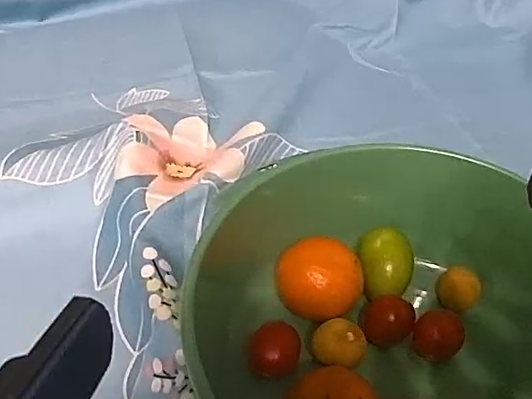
**Suppose someone rolled the dark red tomato @ column 272, row 347 directly at the green fruit @ column 384, row 252. Would it head toward the right or left of the photo?**
right

**Would the green fruit @ column 384, row 252 appear on the right or left if this photo were shown unmirrored?**
right

**Rotating the picture 90 degrees counterclockwise, which would sit farther right, the yellow fruit @ column 338, row 343 or the green fruit @ column 384, row 252?**
the yellow fruit

**If pixel rows were numbered from the bottom of the photo upward, which of the yellow fruit @ column 338, row 343 or the green fruit @ column 384, row 252 would sit on a higher-numbered row?**
the green fruit

